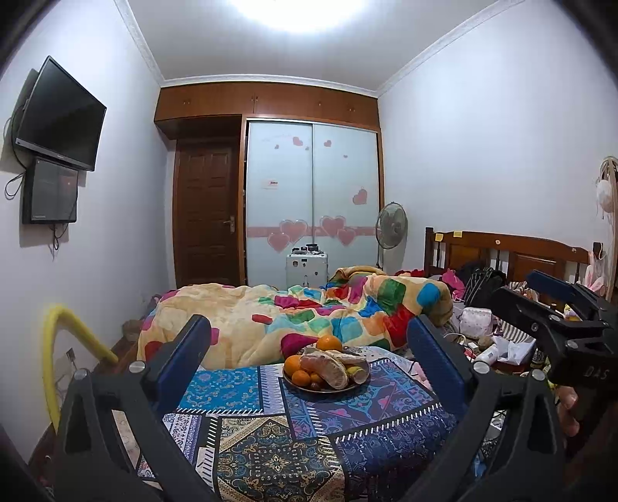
From where the camera is, is pixel (126, 317) the more distant one compared to pixel (265, 130)? True or false? -> false
How far apart are pixel (212, 429) and pixel (270, 90) in real space, point to point? Reply in plain English. -> About 2.77 meters apart.
depth of pixel (350, 238)
Reply in plain English. -> Depth: 2.52 meters.
At what distance from the camera does pixel (270, 90) appear? Reply in plain English. -> It's roughly 2.15 meters from the lens.
I wonder if pixel (269, 88) is further away from the camera than pixel (212, 429). True or false? -> true
what is distance between pixel (269, 88) and pixel (352, 141)
Reply in plain English. -> ~1.12 meters
